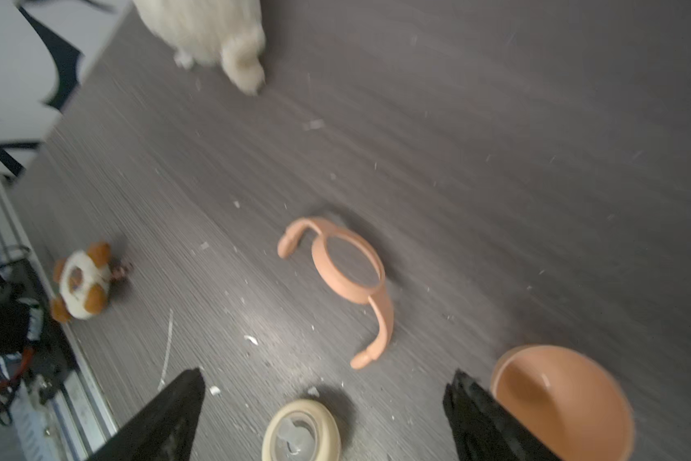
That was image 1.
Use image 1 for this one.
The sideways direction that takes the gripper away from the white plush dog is right.
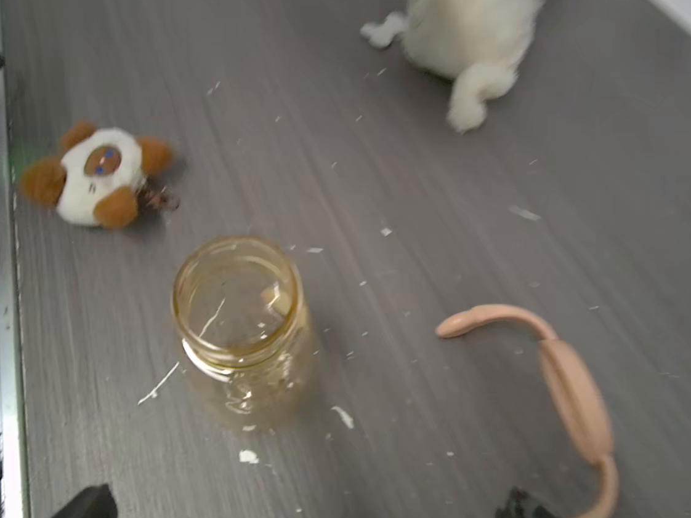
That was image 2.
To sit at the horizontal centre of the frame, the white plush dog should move left.
